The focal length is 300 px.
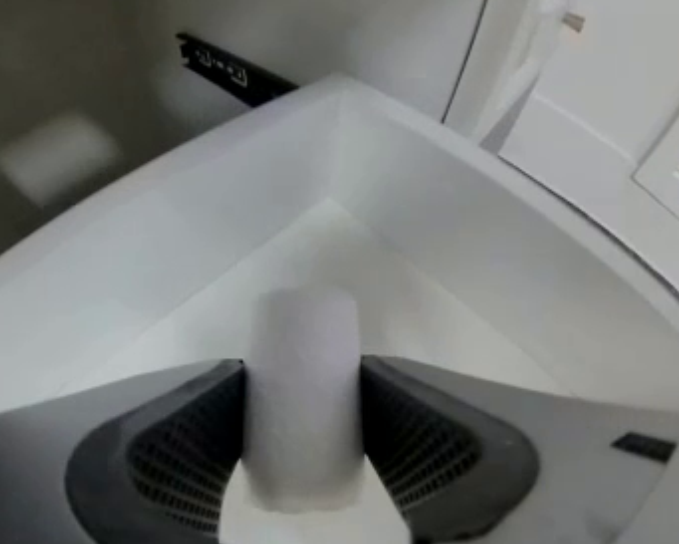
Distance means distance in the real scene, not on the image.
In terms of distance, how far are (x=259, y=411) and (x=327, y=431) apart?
2.5cm

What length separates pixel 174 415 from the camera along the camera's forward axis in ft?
0.232

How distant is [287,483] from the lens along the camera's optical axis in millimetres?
97

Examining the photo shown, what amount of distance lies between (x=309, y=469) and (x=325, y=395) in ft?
0.090

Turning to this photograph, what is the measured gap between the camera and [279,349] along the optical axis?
0.107 meters

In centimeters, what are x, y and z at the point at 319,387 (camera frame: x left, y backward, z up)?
(0.6, -10.6, -4.1)

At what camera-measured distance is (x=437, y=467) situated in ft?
0.256

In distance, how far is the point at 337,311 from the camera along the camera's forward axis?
11.3 centimetres

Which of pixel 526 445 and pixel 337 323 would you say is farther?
pixel 337 323

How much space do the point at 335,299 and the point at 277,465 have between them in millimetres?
63

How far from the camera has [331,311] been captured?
0.112 m

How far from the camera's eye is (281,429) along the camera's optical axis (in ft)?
0.337

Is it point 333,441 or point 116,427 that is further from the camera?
point 333,441

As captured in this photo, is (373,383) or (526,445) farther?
(373,383)

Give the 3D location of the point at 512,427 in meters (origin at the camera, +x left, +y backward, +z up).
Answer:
(-0.039, -0.063, -0.036)

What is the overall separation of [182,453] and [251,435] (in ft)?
0.112

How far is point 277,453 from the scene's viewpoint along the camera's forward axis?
4.01 inches
